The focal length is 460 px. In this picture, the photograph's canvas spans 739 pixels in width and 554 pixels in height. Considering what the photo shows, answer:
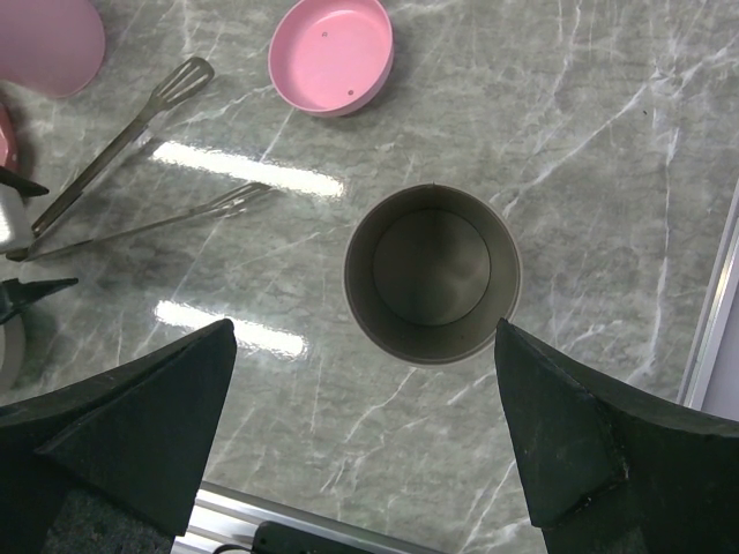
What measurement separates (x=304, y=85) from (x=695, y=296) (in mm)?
390

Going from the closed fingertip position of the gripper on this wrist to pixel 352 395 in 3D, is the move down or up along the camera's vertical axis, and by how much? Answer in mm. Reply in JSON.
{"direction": "down", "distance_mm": 94}

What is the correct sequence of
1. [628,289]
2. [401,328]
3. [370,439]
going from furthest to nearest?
[370,439]
[628,289]
[401,328]

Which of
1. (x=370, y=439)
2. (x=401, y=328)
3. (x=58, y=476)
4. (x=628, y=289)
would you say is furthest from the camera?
(x=370, y=439)

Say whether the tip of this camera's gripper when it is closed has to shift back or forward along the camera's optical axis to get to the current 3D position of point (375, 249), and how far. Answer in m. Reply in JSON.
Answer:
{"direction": "forward", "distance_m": 0.255}

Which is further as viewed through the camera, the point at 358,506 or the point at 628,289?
the point at 358,506

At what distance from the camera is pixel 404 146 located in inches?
16.11

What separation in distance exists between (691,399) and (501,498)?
18.8 cm

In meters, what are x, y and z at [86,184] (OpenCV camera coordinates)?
(-0.289, -0.090, 0.446)

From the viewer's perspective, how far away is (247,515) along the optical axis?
1.449 feet

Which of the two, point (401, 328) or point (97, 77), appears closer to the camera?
point (401, 328)

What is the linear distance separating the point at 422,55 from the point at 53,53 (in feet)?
1.065

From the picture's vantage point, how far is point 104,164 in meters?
0.443

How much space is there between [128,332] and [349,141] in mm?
288

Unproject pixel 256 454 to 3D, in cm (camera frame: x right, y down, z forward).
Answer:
(-11.7, 17.4, 43.9)

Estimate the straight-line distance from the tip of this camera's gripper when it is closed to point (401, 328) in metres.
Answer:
0.221

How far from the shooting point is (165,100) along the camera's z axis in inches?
17.07

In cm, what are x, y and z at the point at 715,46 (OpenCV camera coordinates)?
(28.3, -19.1, 37.6)

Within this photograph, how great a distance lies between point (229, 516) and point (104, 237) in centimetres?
30.3

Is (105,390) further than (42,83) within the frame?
No

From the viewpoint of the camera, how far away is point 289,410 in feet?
1.421

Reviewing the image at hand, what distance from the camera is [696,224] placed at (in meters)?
0.384

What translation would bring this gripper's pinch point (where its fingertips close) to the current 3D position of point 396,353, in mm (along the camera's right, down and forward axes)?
(16, 28, 116)

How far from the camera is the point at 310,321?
42.7 cm

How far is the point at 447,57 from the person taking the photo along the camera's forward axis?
1.317 feet

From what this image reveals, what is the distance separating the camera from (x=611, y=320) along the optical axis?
1.298 feet

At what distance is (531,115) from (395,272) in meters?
0.182
